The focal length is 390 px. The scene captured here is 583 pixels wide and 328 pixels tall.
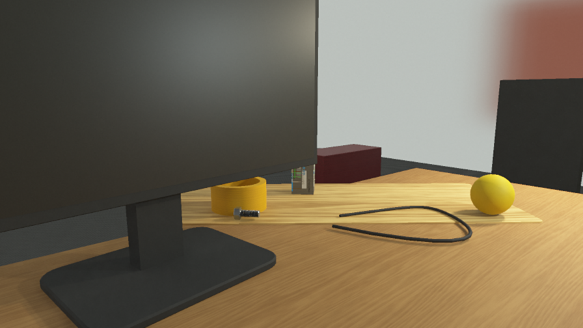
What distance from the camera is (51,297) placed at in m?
0.381

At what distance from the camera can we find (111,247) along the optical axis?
517mm

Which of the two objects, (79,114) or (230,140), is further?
(230,140)

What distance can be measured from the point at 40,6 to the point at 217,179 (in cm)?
24.8

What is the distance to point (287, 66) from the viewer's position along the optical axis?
0.548 m

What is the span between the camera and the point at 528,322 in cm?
34.8

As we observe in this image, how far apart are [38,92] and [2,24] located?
0.182 ft

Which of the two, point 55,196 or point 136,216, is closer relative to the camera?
point 55,196

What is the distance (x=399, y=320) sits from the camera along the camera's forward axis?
351mm

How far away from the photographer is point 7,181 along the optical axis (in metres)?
0.318

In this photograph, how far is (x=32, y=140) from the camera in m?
0.327

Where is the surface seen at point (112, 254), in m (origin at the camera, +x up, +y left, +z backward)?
(-0.110, 0.219, -0.472)

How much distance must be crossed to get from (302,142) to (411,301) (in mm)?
288

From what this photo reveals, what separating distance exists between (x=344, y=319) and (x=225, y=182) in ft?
0.737

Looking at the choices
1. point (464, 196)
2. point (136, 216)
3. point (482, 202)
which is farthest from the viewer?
point (464, 196)

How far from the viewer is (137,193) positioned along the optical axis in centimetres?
40.4

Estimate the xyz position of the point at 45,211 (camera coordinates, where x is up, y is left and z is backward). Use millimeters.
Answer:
(-42, 218, -342)

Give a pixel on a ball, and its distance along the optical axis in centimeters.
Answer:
(492, 194), 61.6 centimeters

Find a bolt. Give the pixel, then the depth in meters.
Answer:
(244, 213), 0.619 meters
